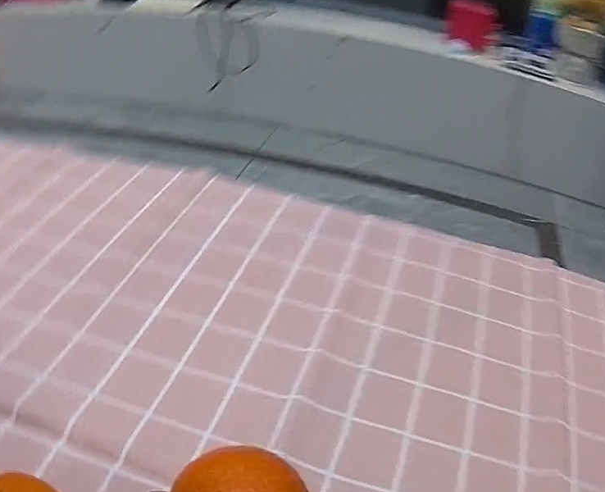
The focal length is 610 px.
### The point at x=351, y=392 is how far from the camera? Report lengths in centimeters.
38.8

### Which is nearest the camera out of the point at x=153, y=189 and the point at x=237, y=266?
point at x=237, y=266

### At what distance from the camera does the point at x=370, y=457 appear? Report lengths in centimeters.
34.5

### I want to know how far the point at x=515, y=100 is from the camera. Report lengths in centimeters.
156.0

